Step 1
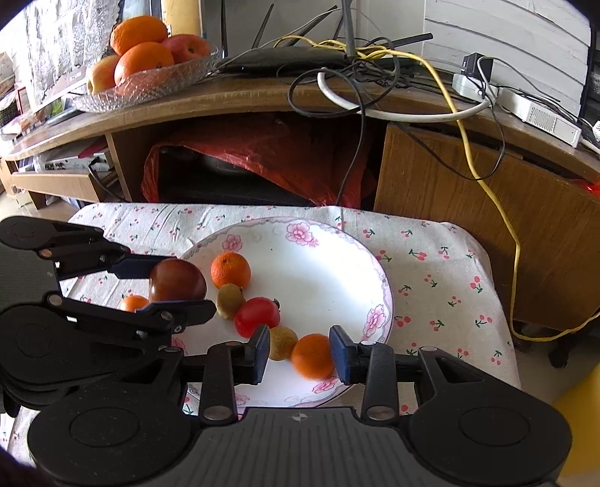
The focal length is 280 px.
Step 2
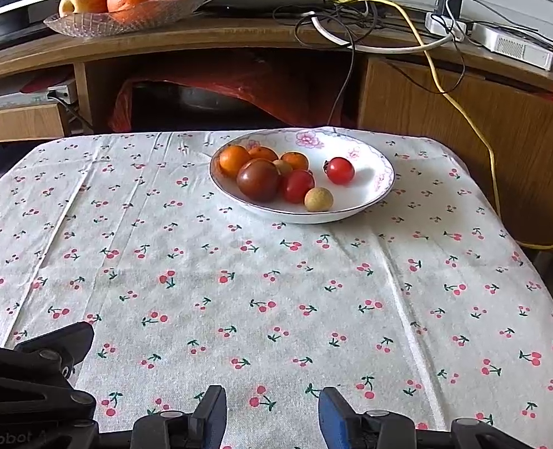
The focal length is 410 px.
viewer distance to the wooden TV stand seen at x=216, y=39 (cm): 49
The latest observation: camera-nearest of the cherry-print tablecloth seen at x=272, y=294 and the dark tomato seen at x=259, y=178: cherry-print tablecloth
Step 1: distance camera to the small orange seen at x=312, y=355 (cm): 17
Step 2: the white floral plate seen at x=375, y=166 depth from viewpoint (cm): 43
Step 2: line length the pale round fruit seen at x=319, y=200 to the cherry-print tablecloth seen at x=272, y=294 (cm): 11
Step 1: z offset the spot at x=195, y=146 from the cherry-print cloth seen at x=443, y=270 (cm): 13
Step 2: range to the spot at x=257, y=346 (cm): 27
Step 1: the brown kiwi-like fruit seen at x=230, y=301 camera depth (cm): 20
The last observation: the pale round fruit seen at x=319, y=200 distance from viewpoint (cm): 37
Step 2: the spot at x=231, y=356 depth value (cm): 26
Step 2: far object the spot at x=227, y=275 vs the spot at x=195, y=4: spot at x=195, y=4
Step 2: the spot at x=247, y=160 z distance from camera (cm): 40
